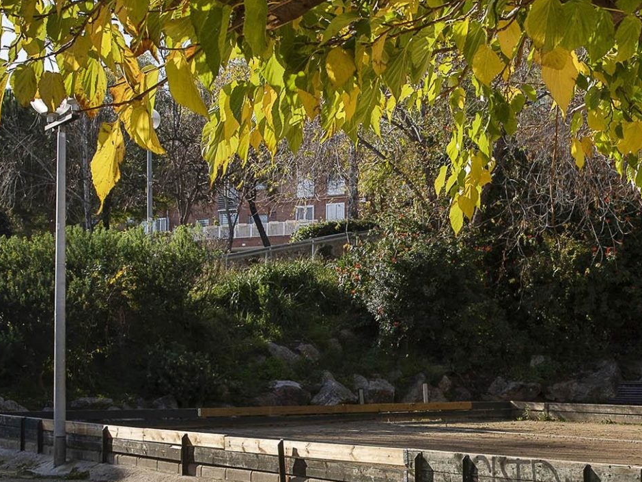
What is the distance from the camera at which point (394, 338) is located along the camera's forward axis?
31997 millimetres

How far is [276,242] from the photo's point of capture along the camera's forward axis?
6510cm

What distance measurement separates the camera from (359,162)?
32.5m

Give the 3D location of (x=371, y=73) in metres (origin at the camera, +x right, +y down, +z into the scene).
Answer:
(0.18, -0.56, 4.15)

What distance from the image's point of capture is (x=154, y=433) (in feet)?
52.0

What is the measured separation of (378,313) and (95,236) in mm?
7451

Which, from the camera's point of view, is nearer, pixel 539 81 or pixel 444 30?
pixel 444 30

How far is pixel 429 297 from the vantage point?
102 feet

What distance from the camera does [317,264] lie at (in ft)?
119

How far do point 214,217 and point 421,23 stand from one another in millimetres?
50514

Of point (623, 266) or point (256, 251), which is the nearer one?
point (623, 266)

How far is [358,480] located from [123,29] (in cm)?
782

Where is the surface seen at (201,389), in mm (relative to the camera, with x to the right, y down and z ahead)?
(-2719, 3440, 28108)

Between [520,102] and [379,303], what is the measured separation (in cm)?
2720

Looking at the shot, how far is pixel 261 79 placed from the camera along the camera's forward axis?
4.51 metres

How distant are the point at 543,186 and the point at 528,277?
373cm

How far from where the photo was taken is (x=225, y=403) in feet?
93.5

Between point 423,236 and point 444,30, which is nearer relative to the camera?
point 444,30

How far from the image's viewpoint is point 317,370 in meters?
31.2

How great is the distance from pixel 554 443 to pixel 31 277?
13207mm

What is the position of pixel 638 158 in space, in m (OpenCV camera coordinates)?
(1.47, -0.39, 5.49)

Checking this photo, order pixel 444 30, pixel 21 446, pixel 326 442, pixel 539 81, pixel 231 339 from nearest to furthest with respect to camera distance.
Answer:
1. pixel 444 30
2. pixel 326 442
3. pixel 21 446
4. pixel 539 81
5. pixel 231 339

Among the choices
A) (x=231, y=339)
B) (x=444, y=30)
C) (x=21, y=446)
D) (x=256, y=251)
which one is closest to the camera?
(x=444, y=30)
